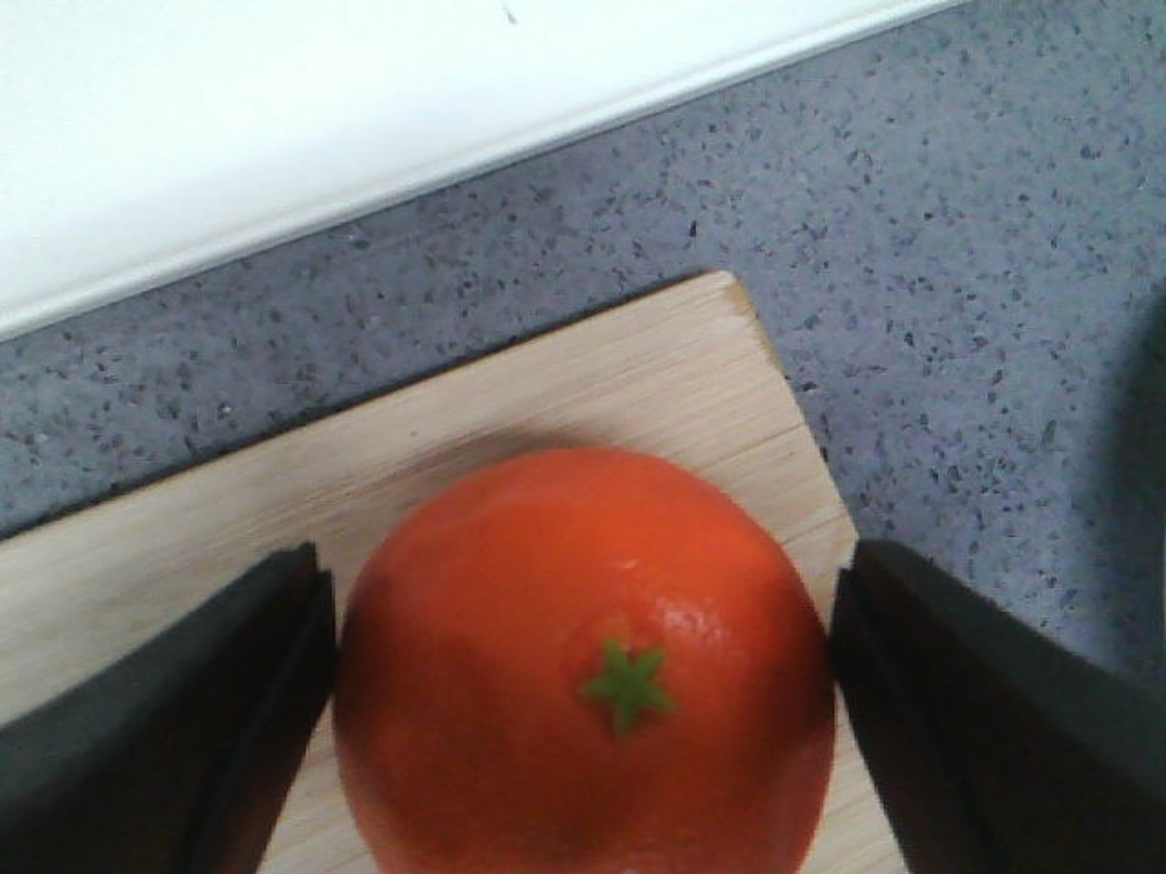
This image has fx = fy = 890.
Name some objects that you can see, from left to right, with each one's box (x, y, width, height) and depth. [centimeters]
1. wooden cutting board: [0, 273, 905, 601]; 17.2 cm
2. white tray: [0, 0, 955, 339]; 17.5 cm

